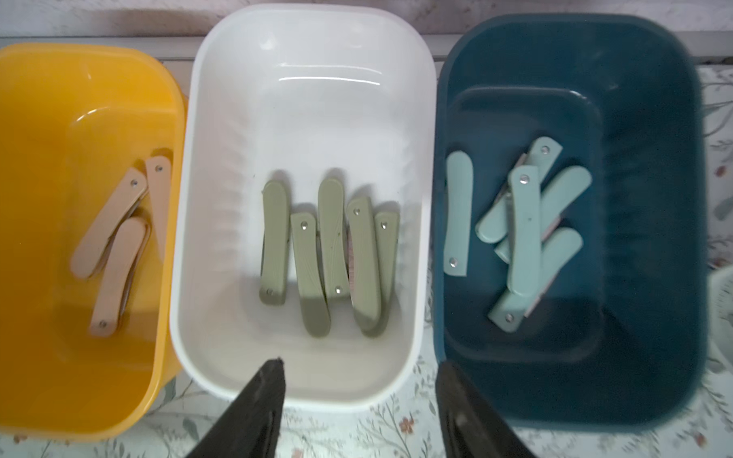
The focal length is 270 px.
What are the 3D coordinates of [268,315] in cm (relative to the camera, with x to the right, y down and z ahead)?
(-8.6, 7.0, 23.7)

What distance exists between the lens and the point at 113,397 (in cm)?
20.1

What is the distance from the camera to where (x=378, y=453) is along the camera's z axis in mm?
237

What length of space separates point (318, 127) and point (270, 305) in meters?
0.153

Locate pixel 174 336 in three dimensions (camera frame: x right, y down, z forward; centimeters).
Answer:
(-12.5, 6.5, 17.4)

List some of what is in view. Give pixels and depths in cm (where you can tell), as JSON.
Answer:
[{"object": "white tub", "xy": [311, 45], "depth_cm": 20.7}, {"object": "yellow tub", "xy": [12, 196]}]

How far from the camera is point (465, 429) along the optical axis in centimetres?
7.5

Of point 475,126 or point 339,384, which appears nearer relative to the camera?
point 339,384

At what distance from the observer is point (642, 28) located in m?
0.177

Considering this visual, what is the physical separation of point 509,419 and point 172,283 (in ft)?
0.748

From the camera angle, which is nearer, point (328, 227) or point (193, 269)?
point (193, 269)

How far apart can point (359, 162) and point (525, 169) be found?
0.135 metres

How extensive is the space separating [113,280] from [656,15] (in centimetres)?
53.4

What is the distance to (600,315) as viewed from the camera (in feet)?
0.755

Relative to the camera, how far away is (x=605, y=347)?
224 mm

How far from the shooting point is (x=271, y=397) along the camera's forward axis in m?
0.083

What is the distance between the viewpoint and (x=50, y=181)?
0.230 m
